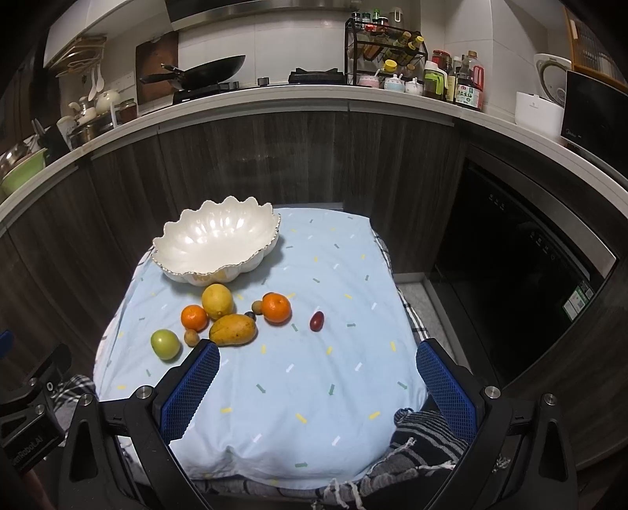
- Depth estimate for pixel [366, 443], please. Use m. Just the number.
= 0.234
- How far apart, point to point, are pixel [342, 407] and pixel [201, 135], in m? Just the number.
= 0.755
- Pixel [275, 351] and pixel [121, 234]: distance, in m? Just the number.
= 0.912
- How far does pixel [121, 234] lie from the point of view of this shot, in m? Just the number.
= 0.760
